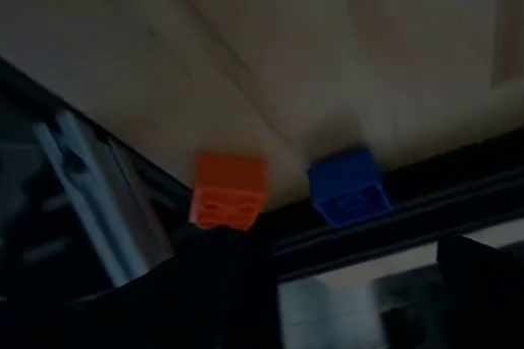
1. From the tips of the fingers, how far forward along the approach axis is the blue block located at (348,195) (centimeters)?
Estimated 5.6 centimeters.
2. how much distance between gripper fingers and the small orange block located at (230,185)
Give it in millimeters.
It's 63 millimeters.
